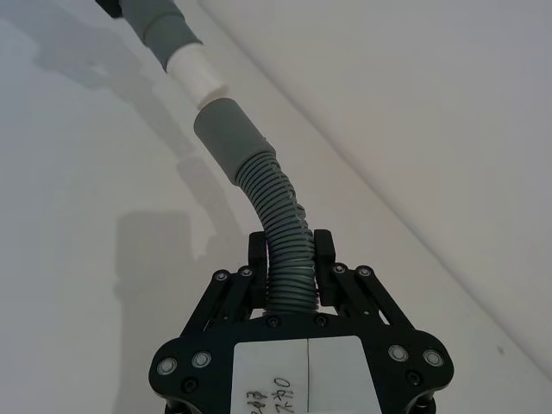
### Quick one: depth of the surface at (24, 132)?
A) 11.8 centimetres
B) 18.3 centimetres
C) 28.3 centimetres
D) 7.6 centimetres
C

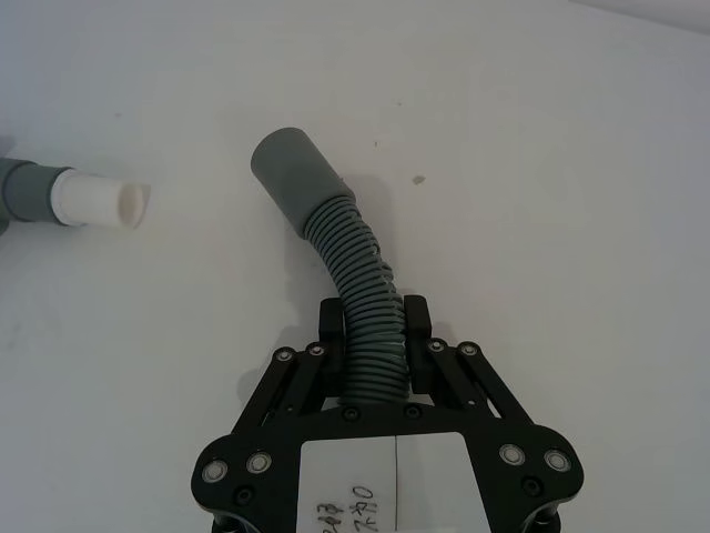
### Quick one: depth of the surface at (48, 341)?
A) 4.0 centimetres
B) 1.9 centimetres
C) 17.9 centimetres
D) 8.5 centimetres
C

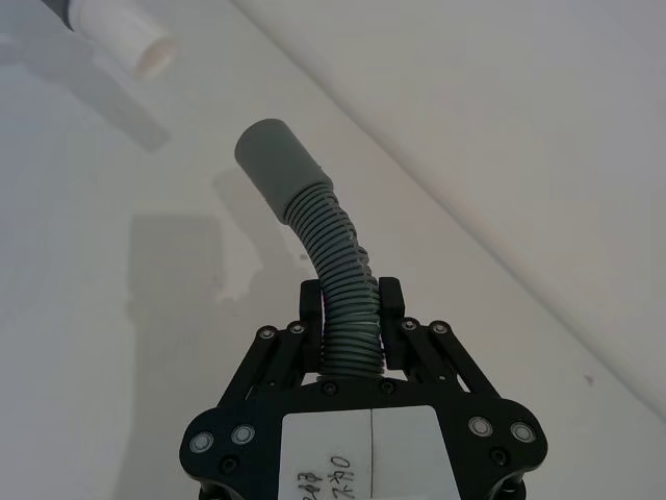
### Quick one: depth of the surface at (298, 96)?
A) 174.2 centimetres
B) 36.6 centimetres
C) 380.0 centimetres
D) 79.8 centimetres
B

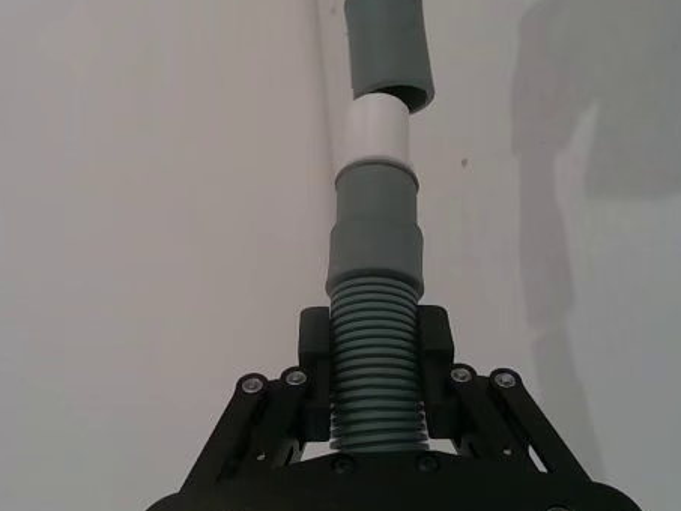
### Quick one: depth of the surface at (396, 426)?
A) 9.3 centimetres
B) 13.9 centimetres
B

